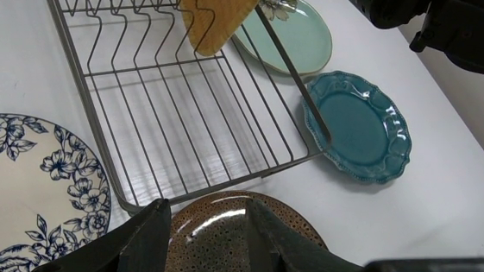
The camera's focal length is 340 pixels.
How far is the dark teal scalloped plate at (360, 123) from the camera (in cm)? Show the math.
Actual size ≈ 20.5 cm
Opposite edges: (309, 81), (403, 170)
Apparent size = √((403 − 309)² + (170 − 81)²) = 129 px
Depth = focal length × actual size / apparent size = 340 × 20.5 / 129 = 54.0 cm
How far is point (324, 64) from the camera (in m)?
0.581
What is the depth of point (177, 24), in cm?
53.0
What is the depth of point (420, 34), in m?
0.225
